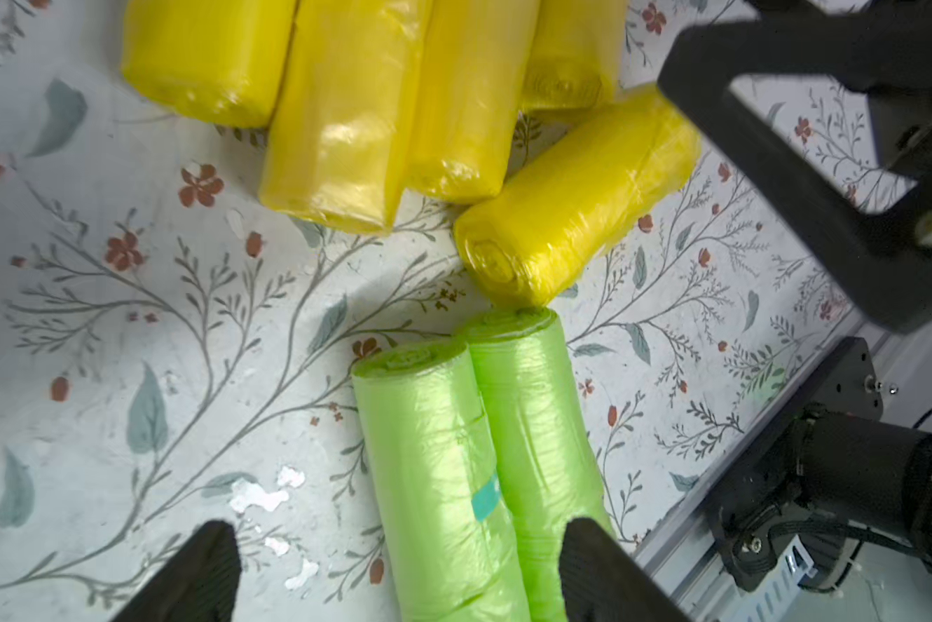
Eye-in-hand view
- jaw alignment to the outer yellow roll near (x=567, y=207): 6.6 cm to the right; 2.3 cm up.
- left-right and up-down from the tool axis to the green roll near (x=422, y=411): 0.4 cm to the right; 3.0 cm down.
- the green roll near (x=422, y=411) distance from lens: 17.1 cm.
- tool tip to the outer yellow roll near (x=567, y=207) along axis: 12.9 cm.
